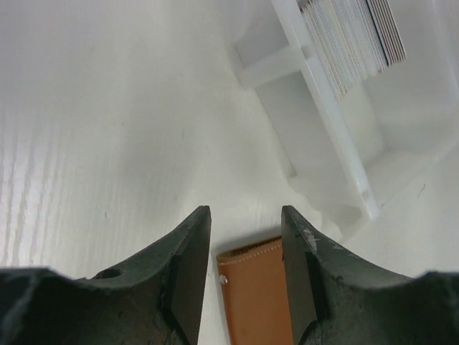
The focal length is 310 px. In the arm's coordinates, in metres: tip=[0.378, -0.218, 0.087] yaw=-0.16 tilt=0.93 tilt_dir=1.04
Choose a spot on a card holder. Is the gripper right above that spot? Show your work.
Card holder: at (249, 265)
Spot straight below the gripper: (199, 196)
Offset right in the picture ~ 0.033 m
Offset up in the picture ~ -0.050 m
Picture right, in the arm's axes = (cos(yaw), sin(yaw)) = (cos(-0.16), sin(-0.16)) = (0.987, -0.159)
Picture up, in the arm's axes = (-sin(yaw), cos(yaw)) = (0.159, 0.987)
Move = offset right * picture right + offset up * picture up = 0.033 * (0.987, -0.159) + (-0.050) * (0.159, 0.987) = (0.025, -0.055) m
Target = tip + move = (0.378, -0.218) + (0.025, -0.055) = (0.403, -0.273) m
Length of the move = sqrt(0.025**2 + (-0.055)**2) = 0.060 m
Lined up (within 0.02 m)? 0.060 >= 0.02, so no
